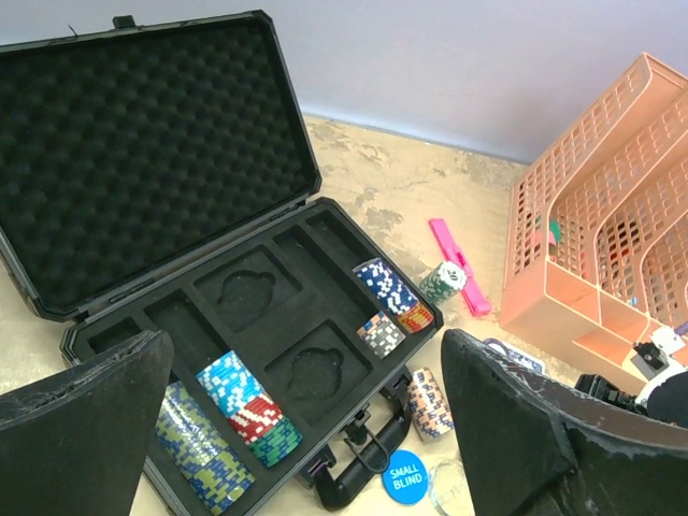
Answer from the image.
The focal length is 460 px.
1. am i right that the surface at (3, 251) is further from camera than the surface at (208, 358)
No.
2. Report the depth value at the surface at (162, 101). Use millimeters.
442
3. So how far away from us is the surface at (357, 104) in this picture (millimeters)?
763
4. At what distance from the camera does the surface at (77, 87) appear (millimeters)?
385
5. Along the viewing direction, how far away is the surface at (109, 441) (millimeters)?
103
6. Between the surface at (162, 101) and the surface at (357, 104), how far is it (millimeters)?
390
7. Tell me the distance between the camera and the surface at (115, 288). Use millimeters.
400
